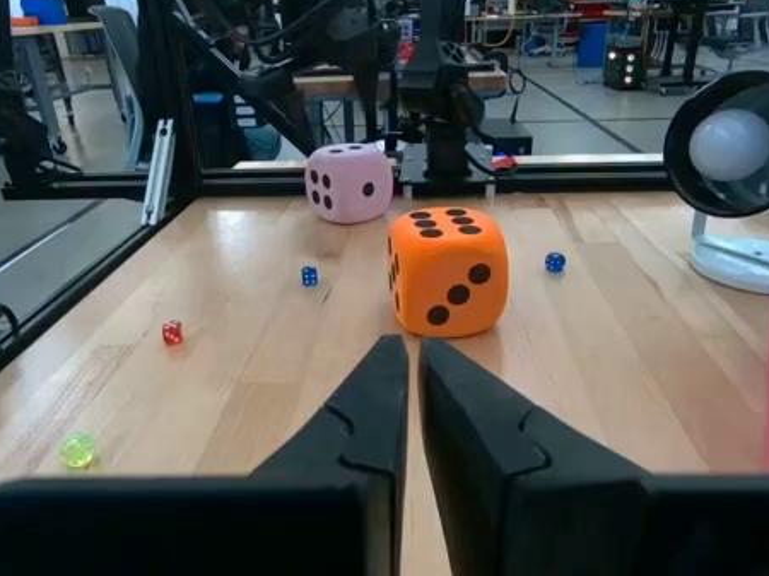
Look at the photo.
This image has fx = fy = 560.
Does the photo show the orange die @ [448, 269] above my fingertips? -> yep
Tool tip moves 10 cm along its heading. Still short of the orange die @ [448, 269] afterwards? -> yep
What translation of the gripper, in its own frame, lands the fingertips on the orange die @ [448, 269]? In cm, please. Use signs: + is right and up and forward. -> (+4.9, -8.5, +27.5)
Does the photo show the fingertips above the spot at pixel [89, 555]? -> yep
